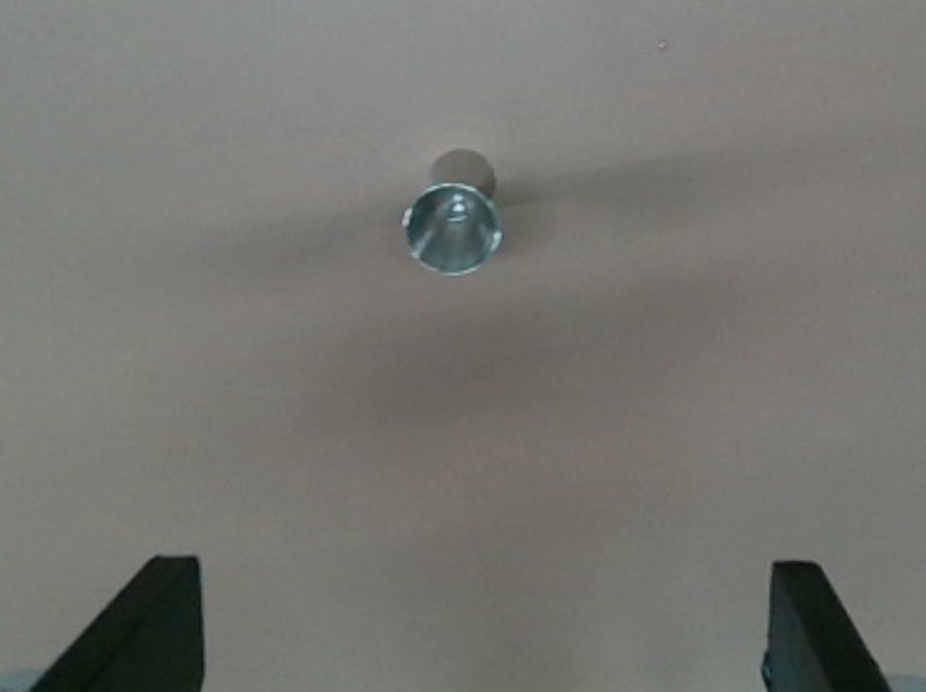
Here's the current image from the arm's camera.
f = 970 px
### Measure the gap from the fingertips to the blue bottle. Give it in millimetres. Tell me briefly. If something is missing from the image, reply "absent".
absent

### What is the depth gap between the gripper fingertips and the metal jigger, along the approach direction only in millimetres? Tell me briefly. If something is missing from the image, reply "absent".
Approximately 337 mm.

